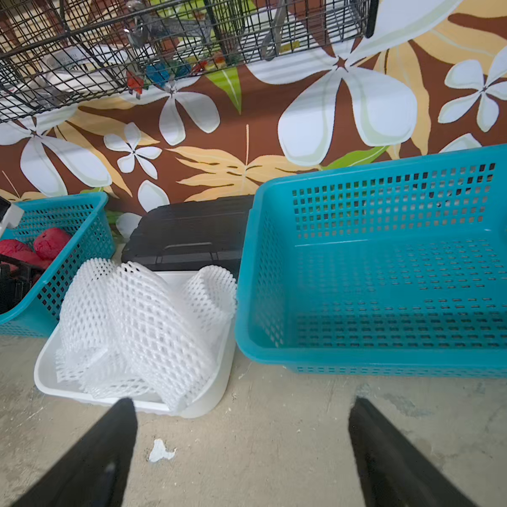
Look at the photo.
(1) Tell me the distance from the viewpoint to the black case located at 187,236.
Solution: 44.0 cm.
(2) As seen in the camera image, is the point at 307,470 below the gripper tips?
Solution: Yes.
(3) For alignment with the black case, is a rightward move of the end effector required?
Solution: No.
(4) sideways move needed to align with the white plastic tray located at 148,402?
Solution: 9.4 cm left.
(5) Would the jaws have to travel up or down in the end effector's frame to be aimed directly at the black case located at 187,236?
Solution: Down.
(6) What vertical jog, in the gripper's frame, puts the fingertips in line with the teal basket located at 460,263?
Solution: 8.9 cm down.
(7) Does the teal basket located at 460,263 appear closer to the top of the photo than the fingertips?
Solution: Yes.
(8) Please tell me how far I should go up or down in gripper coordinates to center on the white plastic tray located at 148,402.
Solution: 16.2 cm down.
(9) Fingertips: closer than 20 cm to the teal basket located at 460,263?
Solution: No.
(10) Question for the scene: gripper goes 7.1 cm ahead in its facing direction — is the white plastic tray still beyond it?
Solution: Yes.
